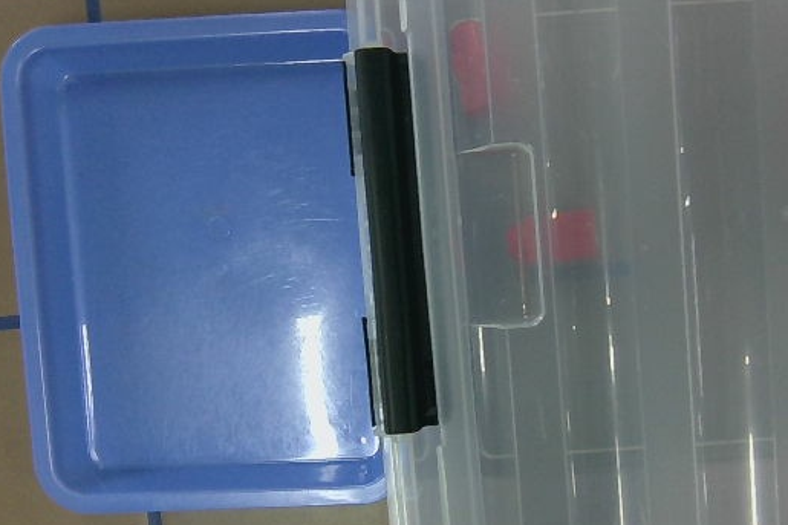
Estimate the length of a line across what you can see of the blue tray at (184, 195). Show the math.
True size: about 33.4 cm
Edges: (170, 20), (210, 507)
Size in the image = sqrt((210 - 170)^2 + (507 - 20)^2) = 489 px
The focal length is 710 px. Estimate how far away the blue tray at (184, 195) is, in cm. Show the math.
Depth = focal length * true size / size in the image = 710 * 33.4 / 489 = 48.5 cm
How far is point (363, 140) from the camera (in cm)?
32.7
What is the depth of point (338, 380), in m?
0.509
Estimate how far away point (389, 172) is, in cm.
32.6
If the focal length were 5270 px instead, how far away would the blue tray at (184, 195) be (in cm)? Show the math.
Depth = focal length * true size / size in the image = 5270 * 33.4 / 489 = 360.0 cm
